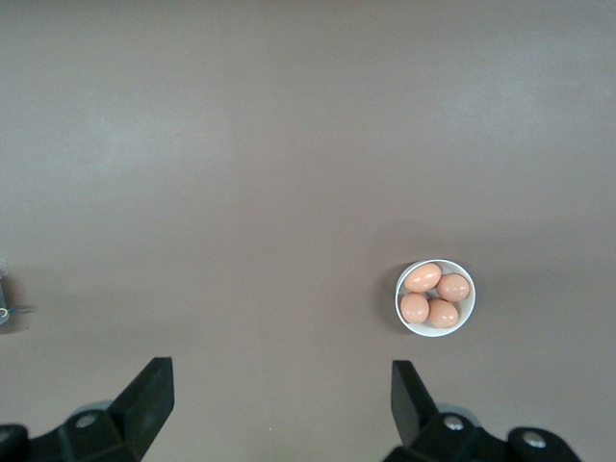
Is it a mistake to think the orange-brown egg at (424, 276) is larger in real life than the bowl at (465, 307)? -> yes
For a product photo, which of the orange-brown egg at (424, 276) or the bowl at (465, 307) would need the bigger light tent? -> the bowl
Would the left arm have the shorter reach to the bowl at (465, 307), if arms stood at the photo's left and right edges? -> no
